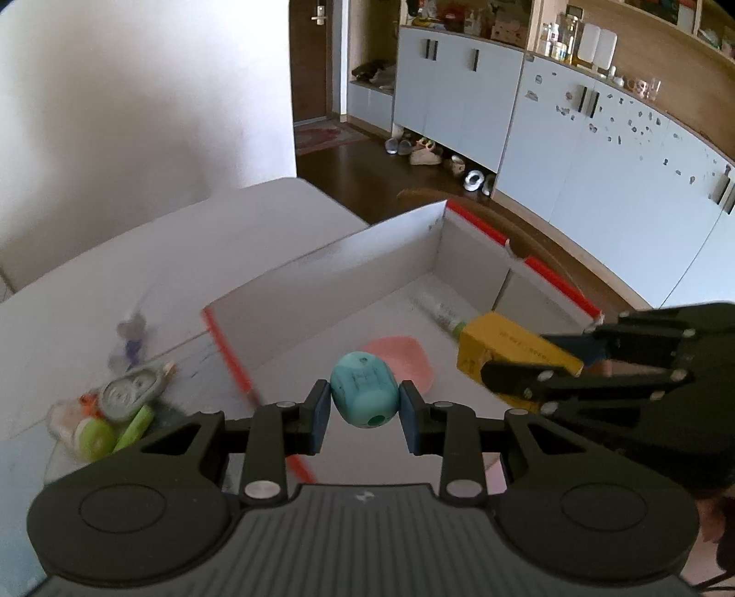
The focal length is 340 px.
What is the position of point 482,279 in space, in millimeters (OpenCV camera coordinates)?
(122, -36, 353)

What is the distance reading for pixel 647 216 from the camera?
1.154 meters

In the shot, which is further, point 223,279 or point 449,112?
point 449,112

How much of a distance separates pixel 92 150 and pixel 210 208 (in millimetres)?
704

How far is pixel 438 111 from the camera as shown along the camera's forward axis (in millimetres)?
1876

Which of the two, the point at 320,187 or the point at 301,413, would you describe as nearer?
the point at 301,413

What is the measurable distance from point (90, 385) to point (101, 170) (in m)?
0.881

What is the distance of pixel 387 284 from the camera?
373 mm

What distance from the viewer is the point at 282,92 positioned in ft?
3.298

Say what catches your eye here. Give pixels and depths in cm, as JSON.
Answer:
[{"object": "green-capped bottle", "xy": [94, 439], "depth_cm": 22.0}, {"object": "grey oval gadget", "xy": [131, 395], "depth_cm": 27.1}, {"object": "red-and-white cardboard box", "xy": [349, 276], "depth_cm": 32.6}, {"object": "table", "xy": [138, 257], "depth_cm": 41.8}]

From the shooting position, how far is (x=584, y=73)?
1.046m

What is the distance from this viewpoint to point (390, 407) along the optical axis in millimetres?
141

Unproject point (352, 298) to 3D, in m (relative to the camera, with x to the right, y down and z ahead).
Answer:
(-0.015, -0.015, 0.350)

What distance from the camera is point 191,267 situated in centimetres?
40.9

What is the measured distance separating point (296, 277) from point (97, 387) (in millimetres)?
265

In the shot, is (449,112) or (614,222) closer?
(614,222)

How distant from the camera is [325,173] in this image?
205.8 centimetres

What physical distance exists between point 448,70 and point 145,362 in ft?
6.944
